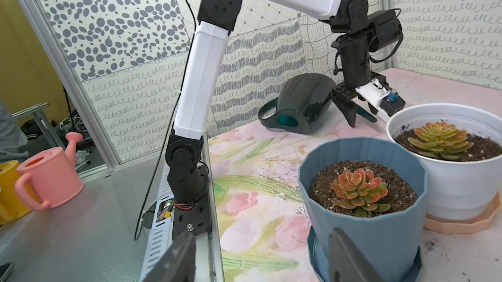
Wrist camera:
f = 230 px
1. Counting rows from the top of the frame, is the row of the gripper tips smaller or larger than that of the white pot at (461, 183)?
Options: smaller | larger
larger
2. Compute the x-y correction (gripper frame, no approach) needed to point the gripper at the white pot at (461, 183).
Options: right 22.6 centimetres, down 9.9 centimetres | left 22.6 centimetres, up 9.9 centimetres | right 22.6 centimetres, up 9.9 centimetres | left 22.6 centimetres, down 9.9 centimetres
right 22.6 centimetres, down 9.9 centimetres
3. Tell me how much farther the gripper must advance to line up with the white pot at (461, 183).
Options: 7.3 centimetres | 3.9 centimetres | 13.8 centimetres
13.8 centimetres
